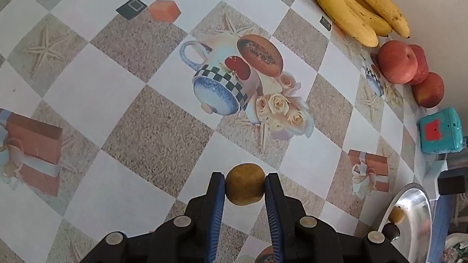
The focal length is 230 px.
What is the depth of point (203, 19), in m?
0.200
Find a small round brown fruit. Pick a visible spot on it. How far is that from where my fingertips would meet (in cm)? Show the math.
Where the fingertips would meet: pixel (241, 178), depth ≈ 13.1 cm
Small round brown fruit: pixel (244, 183), depth ≈ 11.9 cm
Ahead = object depth - fingertip depth = 11.9 - 13.1 = -1.2 cm
Right of the fingertips ≈ 0.2 cm
Down from the fingertips ≈ 0.0 cm
Straight-line distance = √(ahead² + right² + down²) = √((-1.2)² + 0.2² + 0.0²) = 1.2 cm
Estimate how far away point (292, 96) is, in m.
0.222
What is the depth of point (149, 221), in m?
0.140
